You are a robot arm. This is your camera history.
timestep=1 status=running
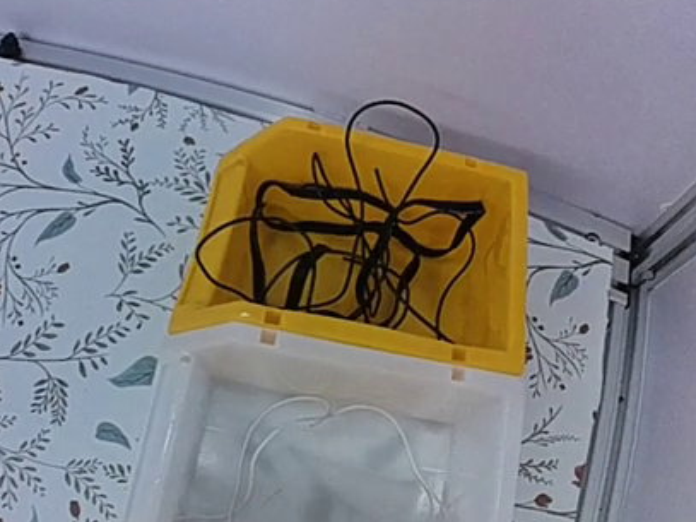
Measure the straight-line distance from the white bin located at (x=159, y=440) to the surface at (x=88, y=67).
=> 12.8 in
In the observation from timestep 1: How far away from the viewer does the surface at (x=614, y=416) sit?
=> 15.4 in
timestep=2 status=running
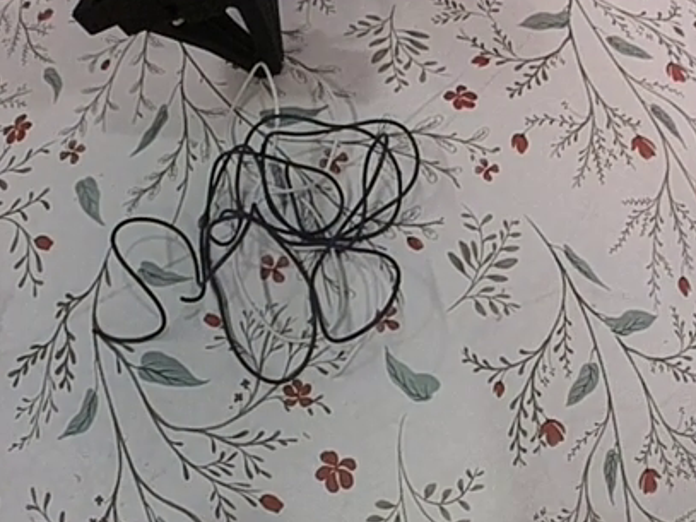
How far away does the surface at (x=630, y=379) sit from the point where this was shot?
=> 9.5 in
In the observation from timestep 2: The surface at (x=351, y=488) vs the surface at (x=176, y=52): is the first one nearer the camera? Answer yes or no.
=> Yes
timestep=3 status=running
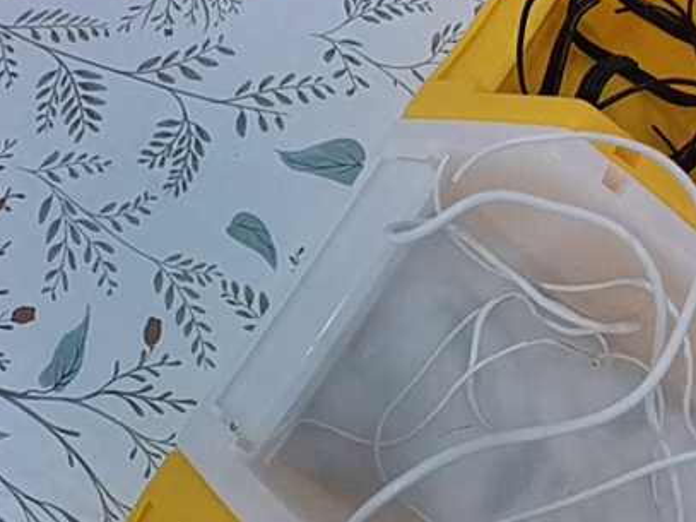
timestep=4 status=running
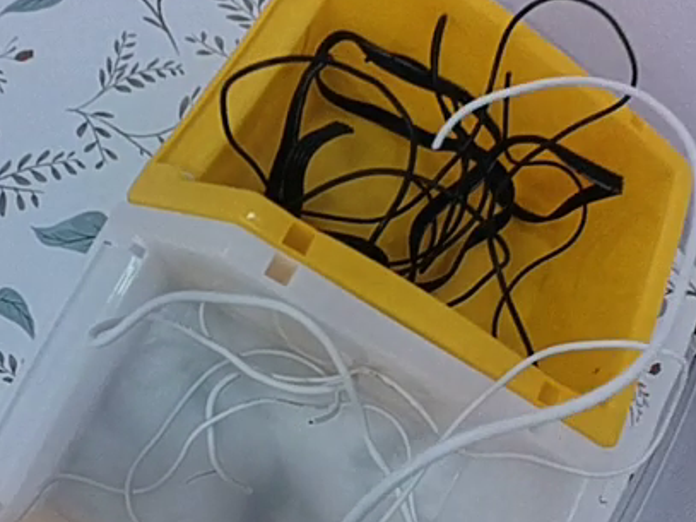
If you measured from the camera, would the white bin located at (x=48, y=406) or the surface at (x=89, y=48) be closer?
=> The white bin located at (x=48, y=406)
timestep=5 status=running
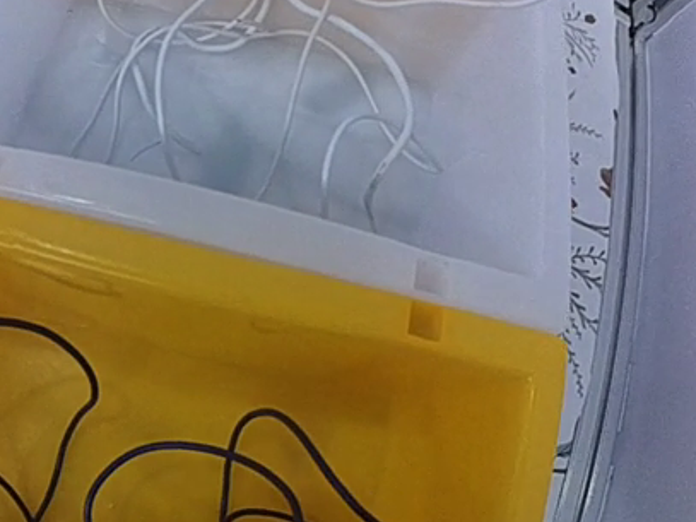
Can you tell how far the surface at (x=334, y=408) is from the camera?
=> 6.8 in
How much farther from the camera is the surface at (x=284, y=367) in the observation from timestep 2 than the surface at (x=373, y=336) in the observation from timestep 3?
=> 1.9 in
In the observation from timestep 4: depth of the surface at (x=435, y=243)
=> 9.4 in
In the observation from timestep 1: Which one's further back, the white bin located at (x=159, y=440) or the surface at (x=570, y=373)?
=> The surface at (x=570, y=373)
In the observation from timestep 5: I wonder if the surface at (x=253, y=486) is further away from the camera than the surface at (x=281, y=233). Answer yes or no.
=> Yes
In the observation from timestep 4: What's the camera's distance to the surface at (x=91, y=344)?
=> 6.4 in
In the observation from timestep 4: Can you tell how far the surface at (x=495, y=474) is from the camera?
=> 7.1 in
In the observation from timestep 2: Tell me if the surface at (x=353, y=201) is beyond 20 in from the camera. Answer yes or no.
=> No
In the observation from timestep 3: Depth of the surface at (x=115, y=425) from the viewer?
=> 7.2 in
